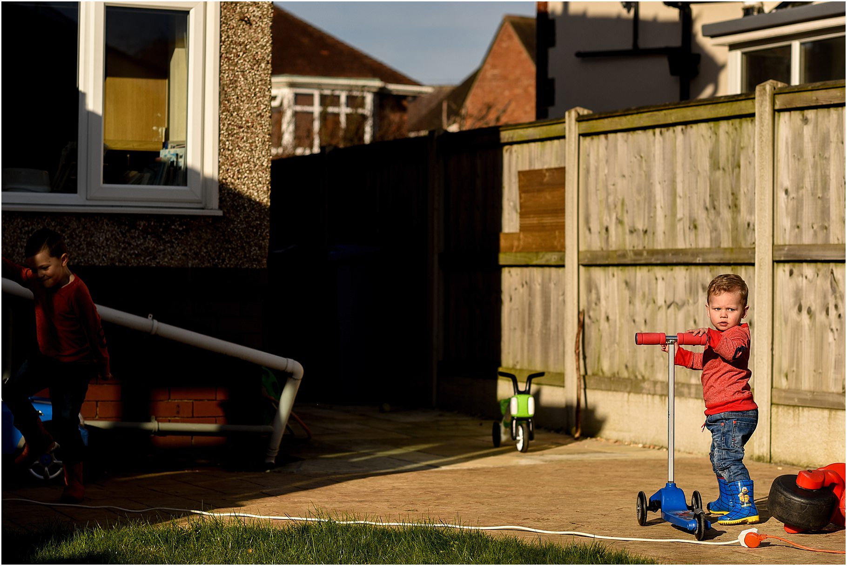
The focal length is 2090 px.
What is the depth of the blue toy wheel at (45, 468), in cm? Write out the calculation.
Opposite edges: (34, 478), (60, 459)
Actual span ≈ 19.5 cm
Span in pixels = √((60 − 34)² + (478 − 459)²) = 32 px
Distance from the camera = focal length × actual span / span in pixels = 2090 × 19.5 / 32 = 1273.6 cm
